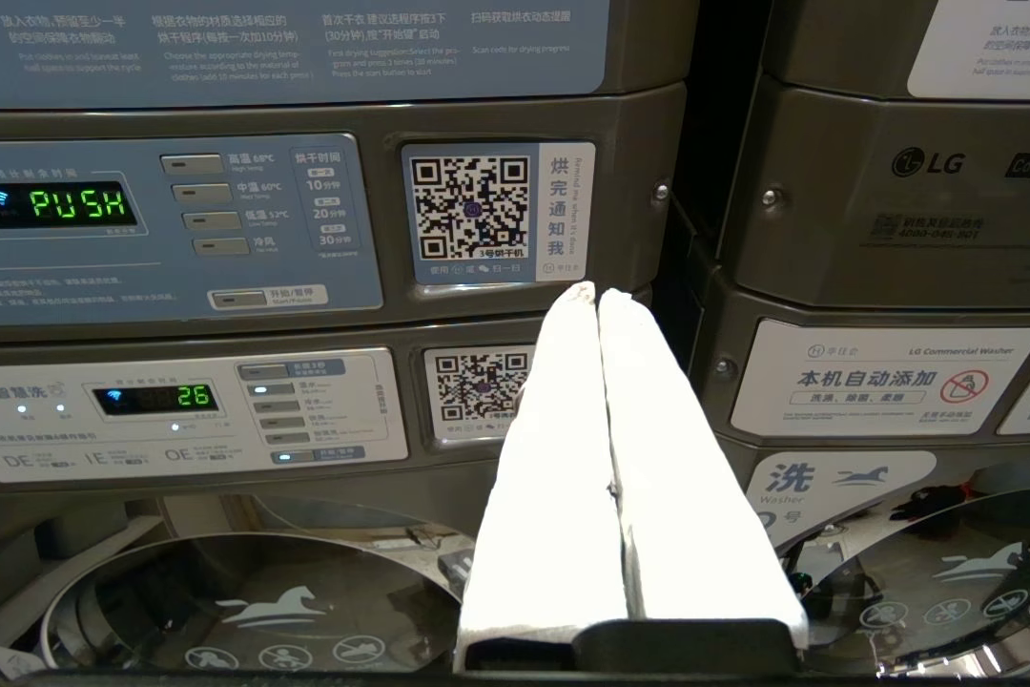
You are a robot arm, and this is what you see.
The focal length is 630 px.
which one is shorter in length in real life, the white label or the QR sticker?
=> the QR sticker
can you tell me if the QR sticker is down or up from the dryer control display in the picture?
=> up
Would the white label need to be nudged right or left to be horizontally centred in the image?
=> left
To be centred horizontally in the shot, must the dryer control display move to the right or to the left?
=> right
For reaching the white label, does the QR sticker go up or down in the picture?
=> down
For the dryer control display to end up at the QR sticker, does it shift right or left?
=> right
